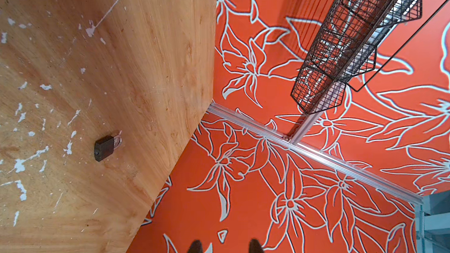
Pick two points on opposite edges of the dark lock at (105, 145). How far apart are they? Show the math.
Real size ≈ 5.5 cm
Edge pixels: (93, 153), (121, 137)
Size in pixels = √((121 − 93)² + (153 − 137)²) = 32 px
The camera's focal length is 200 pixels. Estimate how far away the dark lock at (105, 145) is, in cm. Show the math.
Depth = focal length × real size / size in pixels = 200 × 5.5 / 32 = 34.4 cm
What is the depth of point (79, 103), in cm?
25.7
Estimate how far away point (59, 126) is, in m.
0.244
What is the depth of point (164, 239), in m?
0.699
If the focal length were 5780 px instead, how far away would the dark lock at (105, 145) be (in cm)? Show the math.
Depth = focal length × real size / size in pixels = 5780 × 5.5 / 32 = 993.4 cm
